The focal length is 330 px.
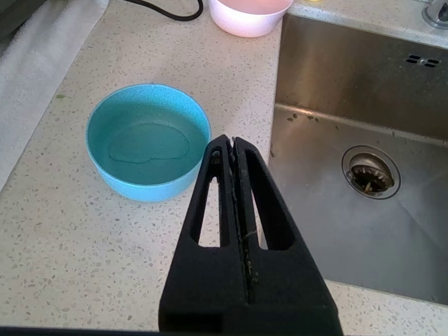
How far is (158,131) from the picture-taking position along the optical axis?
355 millimetres

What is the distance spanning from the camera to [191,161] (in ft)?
1.137

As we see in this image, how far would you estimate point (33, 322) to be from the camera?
24.3 cm

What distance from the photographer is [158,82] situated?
15.80 inches
